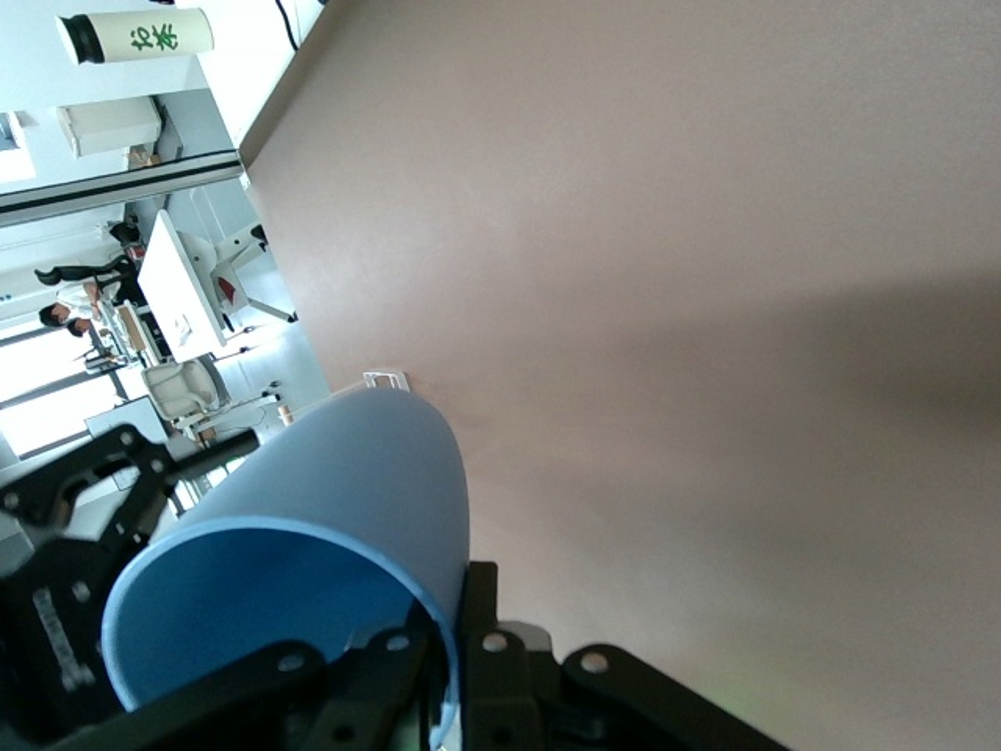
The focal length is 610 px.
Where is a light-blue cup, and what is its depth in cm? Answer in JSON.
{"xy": [338, 524], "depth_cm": 11.6}
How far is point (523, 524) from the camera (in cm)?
81.3
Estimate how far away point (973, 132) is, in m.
0.288
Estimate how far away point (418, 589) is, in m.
0.122
